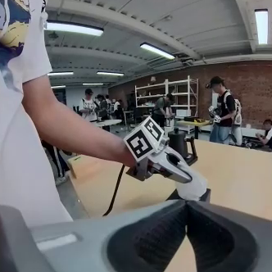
Is the box at (203, 196) less than 50 centimetres away from where the picture was taken? Write 1 for yes and 0 for no. 1
Which is farther out, the spot at (190, 28) or the tissue at (191, 185)? The spot at (190, 28).
Distance of the spot at (125, 154) from the lens? A rough figure will do. Say it as you would aloud. Thirty-five centimetres.
Of the two, the spot at (211, 96) and the spot at (96, 59), which is closest to the camera? The spot at (211, 96).
Estimate how far from the lens the spot at (175, 32) is. A rough figure will do. Say it as you would aloud. Two hundred forty-one centimetres.
The spot at (256, 173) and the spot at (151, 52): which one is nearer to the camera? The spot at (256, 173).
how far apart the spot at (175, 32) and the box at (203, 196)
A rough figure will do. Say it as you would aloud. Three hundred forty-seven centimetres.
